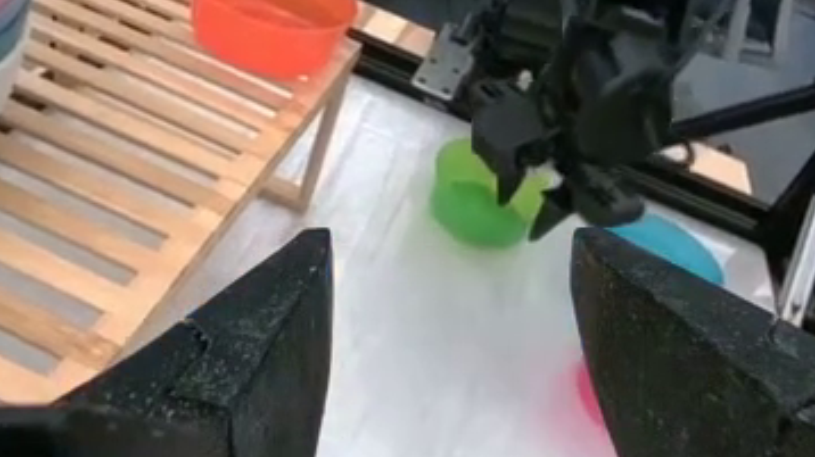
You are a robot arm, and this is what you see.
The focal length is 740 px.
How far left or right should I steer the arm to line up with the orange bowl near [276, 35]?
[A] left: 9 centimetres
[B] right: 9 centimetres
[A]

How far must the end effector move forward until its tips are level with the orange bowl near [276, 35]?
[A] 73 centimetres
[B] 39 centimetres
[C] 139 centimetres
[D] 264 centimetres
[B]

